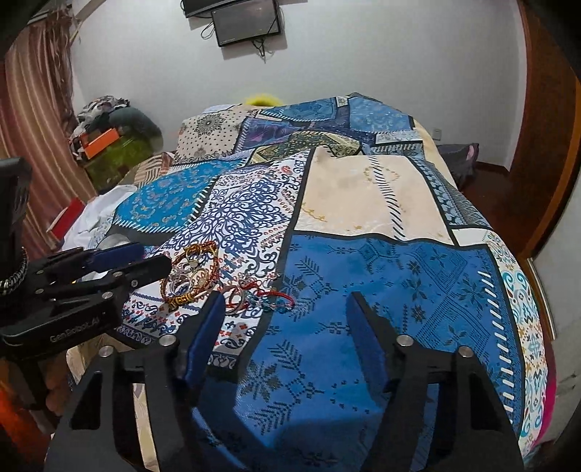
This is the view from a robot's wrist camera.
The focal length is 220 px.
<question>I want to know how far pixel [361, 411] is from the camera. In centimeters, please.</question>
<answer>8.2 cm.</answer>
<question>What's the depth of pixel [312, 48] in this frame in centimeters?</question>
<answer>97.7 cm.</answer>
<question>From where this photo was taken, how far away is pixel [255, 317] in centimeters?</question>
<answer>14.1 cm.</answer>
<question>I'd like the distance from the camera to pixel [399, 152]. In centimeters, please.</question>
<answer>45.7 cm.</answer>
<question>How much farther off is pixel [200, 212] than pixel [375, 234] in centimeters?</question>
<answer>13.2 cm.</answer>
